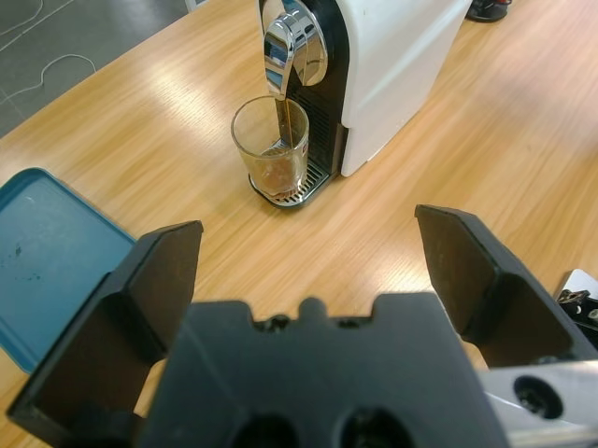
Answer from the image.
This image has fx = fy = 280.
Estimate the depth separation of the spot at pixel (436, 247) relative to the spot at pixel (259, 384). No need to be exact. It's 0.06 metres deeper.
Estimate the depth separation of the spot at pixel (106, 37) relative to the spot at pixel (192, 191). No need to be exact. It's 1.21 metres deeper.
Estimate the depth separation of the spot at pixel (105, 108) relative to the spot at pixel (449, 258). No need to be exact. It's 0.31 metres deeper.
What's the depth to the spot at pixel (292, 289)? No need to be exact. Roughly 0.32 metres from the viewpoint.
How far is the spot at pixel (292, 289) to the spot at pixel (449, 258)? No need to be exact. About 0.24 metres, straight-line.
